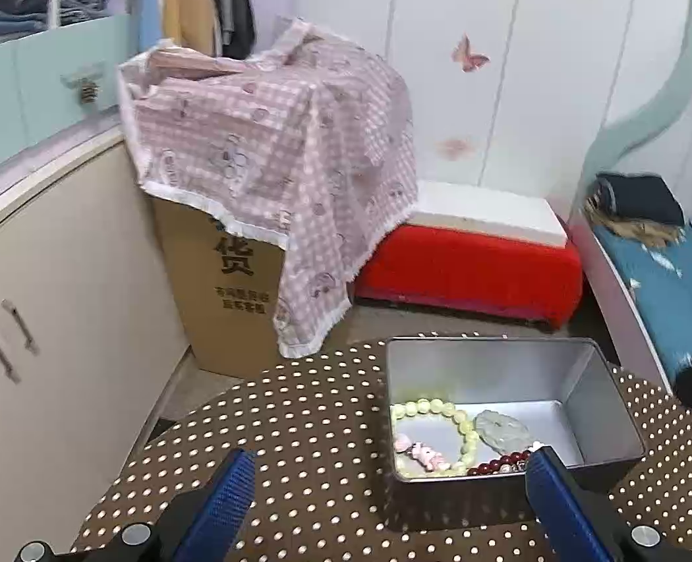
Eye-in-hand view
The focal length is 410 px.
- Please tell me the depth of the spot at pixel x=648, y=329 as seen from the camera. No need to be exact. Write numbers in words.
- eight hundred millimetres
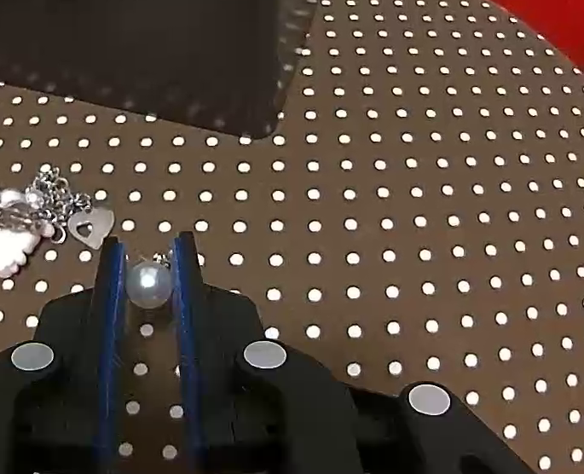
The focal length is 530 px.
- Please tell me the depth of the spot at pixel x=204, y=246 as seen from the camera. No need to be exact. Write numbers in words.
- one hundred sixty-three millimetres
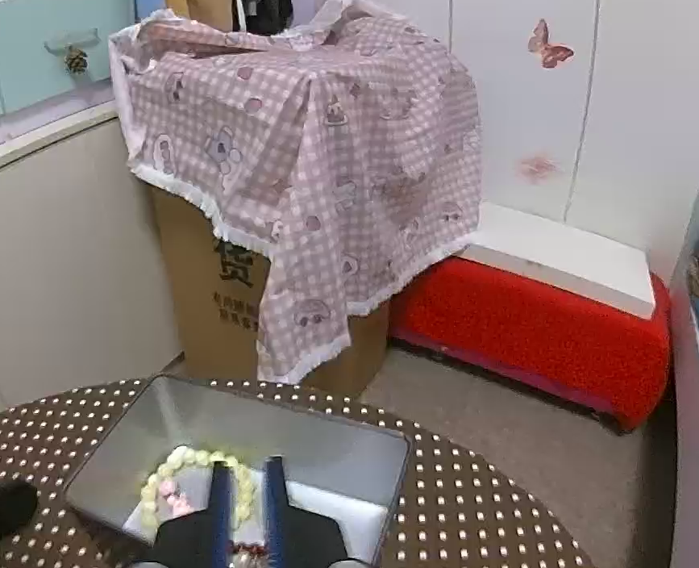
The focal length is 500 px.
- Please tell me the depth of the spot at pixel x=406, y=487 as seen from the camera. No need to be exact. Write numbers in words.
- two hundred seventy-eight millimetres
